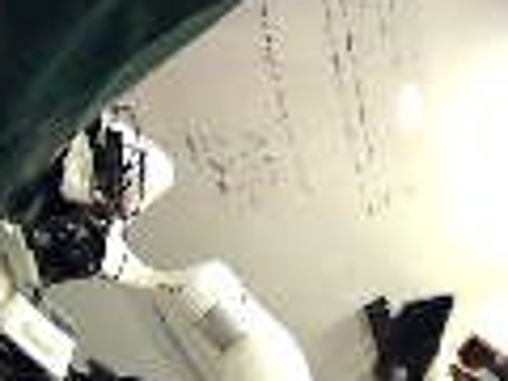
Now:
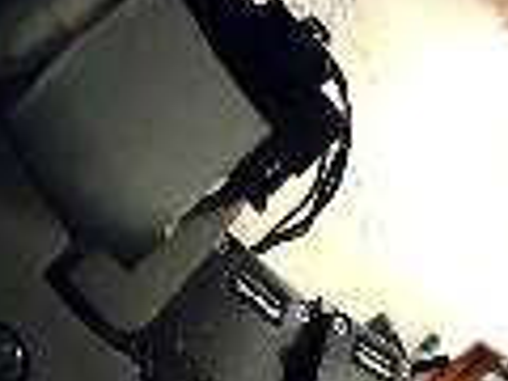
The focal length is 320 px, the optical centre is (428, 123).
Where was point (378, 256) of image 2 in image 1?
[385, 238]
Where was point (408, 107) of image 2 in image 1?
[430, 93]
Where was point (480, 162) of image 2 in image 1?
[494, 156]
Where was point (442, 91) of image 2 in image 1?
[465, 80]
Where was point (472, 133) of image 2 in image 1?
[489, 125]
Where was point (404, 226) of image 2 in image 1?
[413, 211]
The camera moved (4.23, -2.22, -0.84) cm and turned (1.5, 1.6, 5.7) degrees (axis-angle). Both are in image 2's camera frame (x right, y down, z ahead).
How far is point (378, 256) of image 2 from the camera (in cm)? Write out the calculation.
Match in image 1: (385, 238)
Lens distortion: too large to triangulate
Estimated depth ≈ 124.3 cm
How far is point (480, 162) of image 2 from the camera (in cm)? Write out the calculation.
Match in image 1: (494, 156)
Lens distortion: small
Corrected for the turn = (494, 156) rotated by (-1.5, -1.6, -5.7) degrees = (488, 158)
Disparity in x = 488 − 480 = 8 px, too small to triangulate
Estimated depth ≈ 154.4 cm
